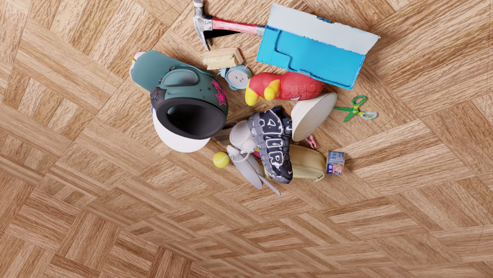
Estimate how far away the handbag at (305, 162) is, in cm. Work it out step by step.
Opposite edges: (289, 145), (324, 176)
Real size parallel to the image plane: about 16.6 cm
Size in the image = sqrt((324 - 289)^2 + (176 - 145)^2) = 47 px
Focal length: about 350 px
Depth = focal length * real size / size in the image = 350 * 16.6 / 47 = 123.6 cm
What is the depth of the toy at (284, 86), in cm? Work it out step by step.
Opposite edges: (245, 91), (324, 82)
Real size parallel to the image plane: about 21.3 cm
Size in the image = sqrt((324 - 245)^2 + (91 - 82)^2) = 80 px
Depth = focal length * real size / size in the image = 350 * 21.3 / 80 = 93.2 cm
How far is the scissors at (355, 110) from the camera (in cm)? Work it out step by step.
Opposite edges: (333, 109), (377, 114)
Real size parallel to the image plane: about 13.1 cm
Size in the image = sqrt((377 - 333)^2 + (114 - 109)^2) = 44 px
Depth = focal length * real size / size in the image = 350 * 13.1 / 44 = 104.2 cm
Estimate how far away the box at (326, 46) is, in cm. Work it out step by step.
Opposite edges: (264, 31), (363, 62)
Real size parallel to the image plane: about 24.0 cm
Size in the image = sqrt((363 - 264)^2 + (62 - 31)^2) = 104 px
Depth = focal length * real size / size in the image = 350 * 24.0 / 104 = 80.8 cm
